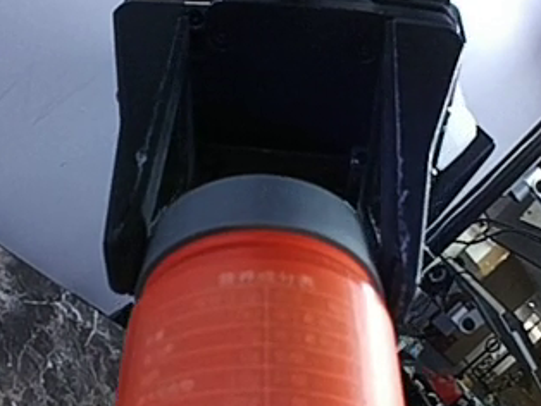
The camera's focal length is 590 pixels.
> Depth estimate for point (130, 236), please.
Its depth is about 0.118 meters.
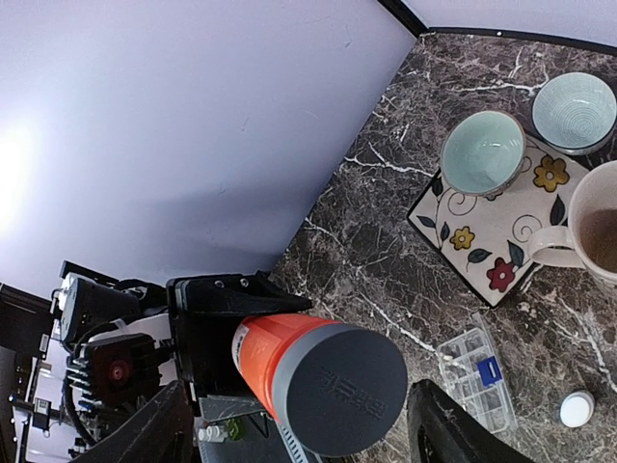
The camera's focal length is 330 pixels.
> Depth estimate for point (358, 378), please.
Its depth is about 0.107 meters.
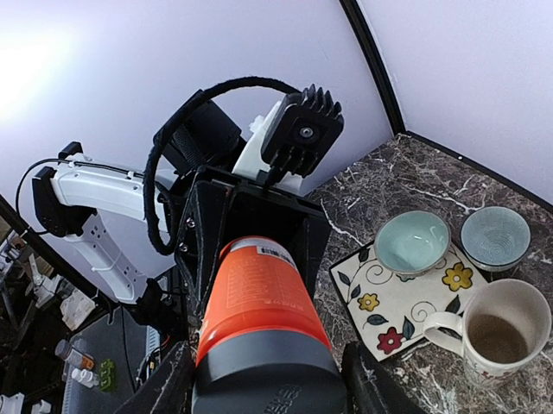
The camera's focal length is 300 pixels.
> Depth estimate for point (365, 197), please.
Its depth is about 0.629 meters.
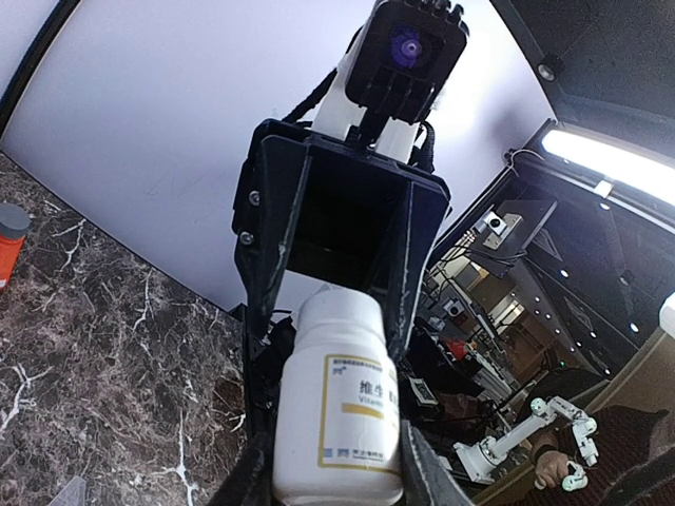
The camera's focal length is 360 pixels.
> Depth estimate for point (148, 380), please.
Its depth is about 0.460 meters.
